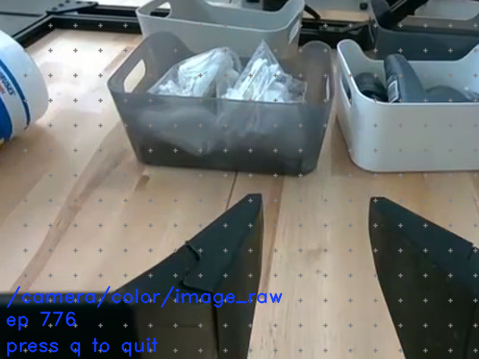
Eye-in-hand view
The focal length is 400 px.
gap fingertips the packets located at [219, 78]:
11.7 inches
